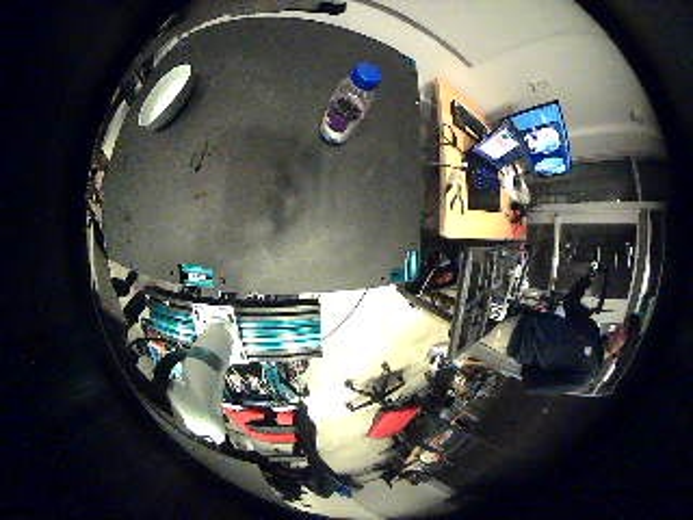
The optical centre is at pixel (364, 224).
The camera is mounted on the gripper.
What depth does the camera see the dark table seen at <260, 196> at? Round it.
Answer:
29 cm
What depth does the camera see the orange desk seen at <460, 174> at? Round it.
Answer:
59 cm
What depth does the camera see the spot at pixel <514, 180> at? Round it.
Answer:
105 cm
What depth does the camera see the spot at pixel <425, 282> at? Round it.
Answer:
107 cm
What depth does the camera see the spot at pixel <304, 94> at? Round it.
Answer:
33 cm
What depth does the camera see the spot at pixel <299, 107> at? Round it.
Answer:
32 cm
